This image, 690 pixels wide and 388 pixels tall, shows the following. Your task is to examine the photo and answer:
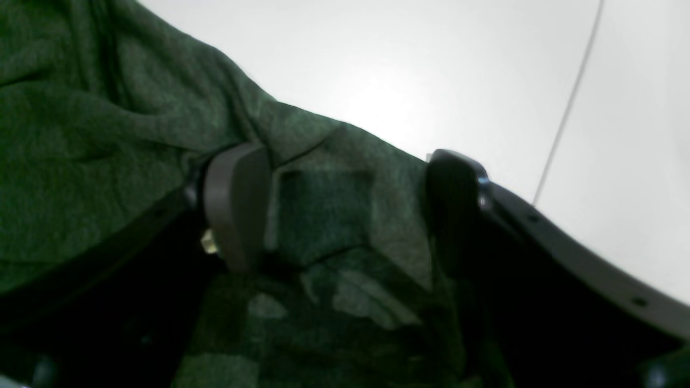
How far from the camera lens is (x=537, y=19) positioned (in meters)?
0.12

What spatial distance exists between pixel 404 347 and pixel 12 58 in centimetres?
17.4

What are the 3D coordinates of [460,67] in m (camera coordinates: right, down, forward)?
(0.046, -0.051, 0.119)

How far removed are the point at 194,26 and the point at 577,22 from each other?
0.15 metres

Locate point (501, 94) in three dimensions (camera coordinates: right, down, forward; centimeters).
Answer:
(6.3, -4.1, 11.9)

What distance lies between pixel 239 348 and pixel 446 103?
123mm

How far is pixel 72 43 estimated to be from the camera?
0.340ft

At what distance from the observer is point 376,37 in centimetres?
11.9

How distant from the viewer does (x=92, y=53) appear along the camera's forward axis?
0.334 feet

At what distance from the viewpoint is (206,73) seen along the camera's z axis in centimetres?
10.3

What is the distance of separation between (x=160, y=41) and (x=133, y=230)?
7.7cm

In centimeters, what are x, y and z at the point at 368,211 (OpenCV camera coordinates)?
(0.8, 0.6, 10.3)

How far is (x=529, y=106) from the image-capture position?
119 mm

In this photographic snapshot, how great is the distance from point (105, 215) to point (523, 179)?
0.538 ft

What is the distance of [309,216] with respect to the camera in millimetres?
104

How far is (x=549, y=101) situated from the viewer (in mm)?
119

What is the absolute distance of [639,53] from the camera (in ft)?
0.38

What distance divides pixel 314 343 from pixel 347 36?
0.12 meters
